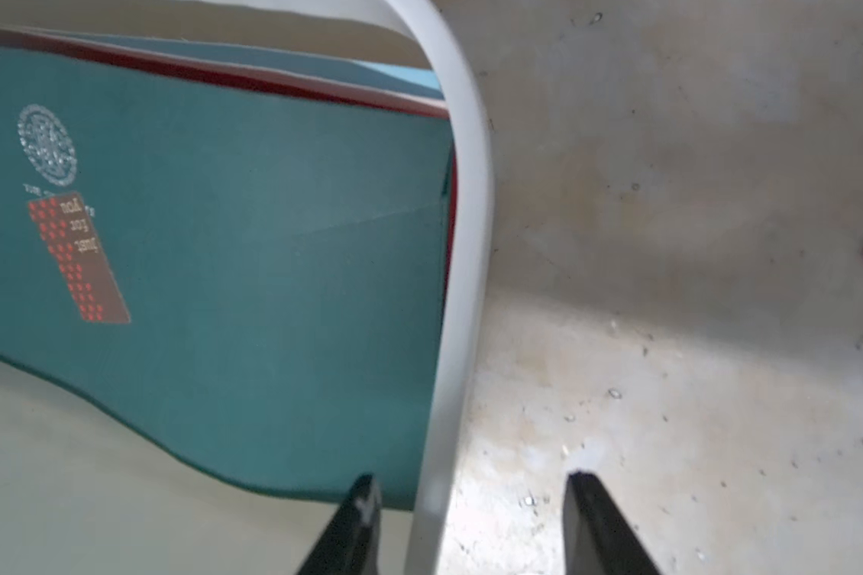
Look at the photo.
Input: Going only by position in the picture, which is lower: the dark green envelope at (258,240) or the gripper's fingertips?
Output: the gripper's fingertips
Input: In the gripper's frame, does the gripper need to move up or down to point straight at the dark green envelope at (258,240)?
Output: up
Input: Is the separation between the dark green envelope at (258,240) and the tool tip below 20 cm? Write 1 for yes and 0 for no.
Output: 1
